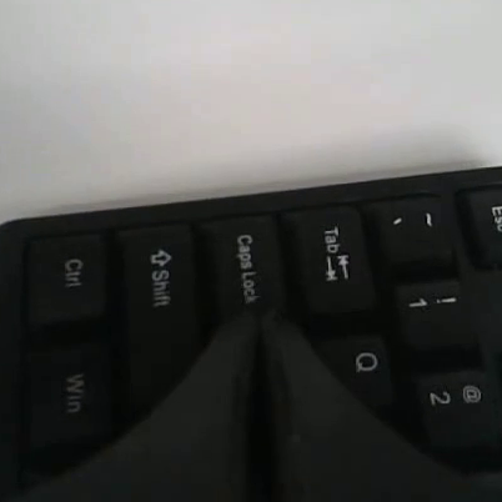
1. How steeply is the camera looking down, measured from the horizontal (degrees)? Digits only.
72
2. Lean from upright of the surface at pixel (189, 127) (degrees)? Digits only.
90
